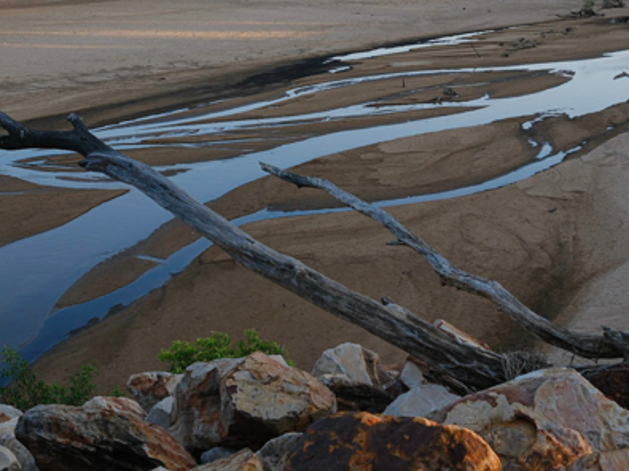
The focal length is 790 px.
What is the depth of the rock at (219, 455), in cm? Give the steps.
Edge pixels: (199, 464), (235, 450)
True size ≈ 23.6 cm
Apparent size = sqrt((235 - 199)^2 + (464 - 450)^2) = 39 px
Depth = focal length * true size / apparent size = 790 * 23.6 / 39 = 478.1 cm
